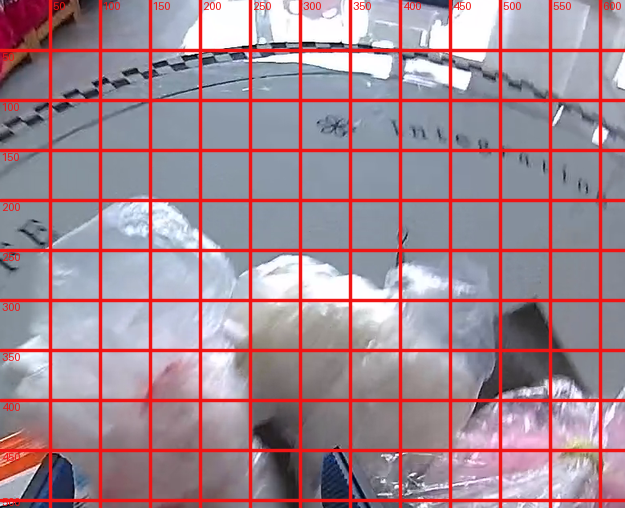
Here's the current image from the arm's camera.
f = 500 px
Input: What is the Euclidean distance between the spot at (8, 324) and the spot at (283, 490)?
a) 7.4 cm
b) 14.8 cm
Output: b)
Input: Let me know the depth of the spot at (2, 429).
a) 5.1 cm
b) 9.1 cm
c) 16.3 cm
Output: c)
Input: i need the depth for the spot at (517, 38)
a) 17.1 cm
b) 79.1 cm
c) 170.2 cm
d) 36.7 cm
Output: c)
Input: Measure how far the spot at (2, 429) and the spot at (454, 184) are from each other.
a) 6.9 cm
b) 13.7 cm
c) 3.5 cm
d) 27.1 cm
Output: d)
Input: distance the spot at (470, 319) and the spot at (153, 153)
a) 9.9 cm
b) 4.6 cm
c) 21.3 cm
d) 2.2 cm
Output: c)
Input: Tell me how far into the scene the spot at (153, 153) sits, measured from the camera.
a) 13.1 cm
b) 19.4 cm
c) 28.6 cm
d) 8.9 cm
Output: c)
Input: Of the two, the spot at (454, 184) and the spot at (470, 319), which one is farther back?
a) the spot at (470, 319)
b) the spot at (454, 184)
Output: b)
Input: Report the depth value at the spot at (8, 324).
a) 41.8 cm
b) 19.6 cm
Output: b)
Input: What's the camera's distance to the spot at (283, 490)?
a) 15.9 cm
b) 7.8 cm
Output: a)
